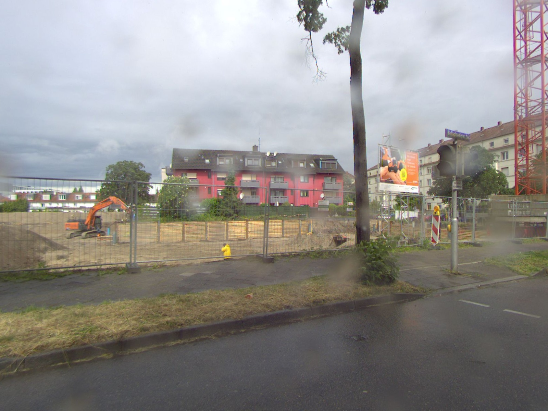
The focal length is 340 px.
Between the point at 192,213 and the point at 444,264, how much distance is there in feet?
130

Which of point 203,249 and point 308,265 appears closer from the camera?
point 308,265

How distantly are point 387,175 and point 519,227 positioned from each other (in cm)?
1911

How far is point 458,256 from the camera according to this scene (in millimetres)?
10454

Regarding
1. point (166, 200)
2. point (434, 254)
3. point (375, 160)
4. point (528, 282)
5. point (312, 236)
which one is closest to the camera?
point (528, 282)

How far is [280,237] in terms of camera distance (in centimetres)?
4398

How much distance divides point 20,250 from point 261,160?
1774 inches

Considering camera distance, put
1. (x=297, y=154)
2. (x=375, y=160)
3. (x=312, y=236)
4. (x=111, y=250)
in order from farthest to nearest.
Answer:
(x=297, y=154), (x=312, y=236), (x=111, y=250), (x=375, y=160)

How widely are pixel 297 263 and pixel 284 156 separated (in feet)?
205

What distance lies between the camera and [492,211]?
90.0ft

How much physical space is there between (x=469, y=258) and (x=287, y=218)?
4118cm

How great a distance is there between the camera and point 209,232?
44589mm

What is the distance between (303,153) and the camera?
240 ft

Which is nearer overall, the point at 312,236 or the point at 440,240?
the point at 440,240

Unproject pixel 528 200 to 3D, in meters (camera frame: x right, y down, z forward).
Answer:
(18.92, -0.33, 25.32)

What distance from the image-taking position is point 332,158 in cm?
6957

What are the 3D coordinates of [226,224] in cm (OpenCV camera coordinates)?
(-645, 246, 4595)

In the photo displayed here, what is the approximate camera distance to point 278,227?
165 ft

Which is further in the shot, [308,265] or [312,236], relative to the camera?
[312,236]

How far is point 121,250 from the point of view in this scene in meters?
30.4

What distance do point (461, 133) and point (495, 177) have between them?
42.7m

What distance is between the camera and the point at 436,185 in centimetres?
4897

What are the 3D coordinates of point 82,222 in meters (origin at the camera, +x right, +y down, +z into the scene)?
(-28.52, 2.36, 49.62)
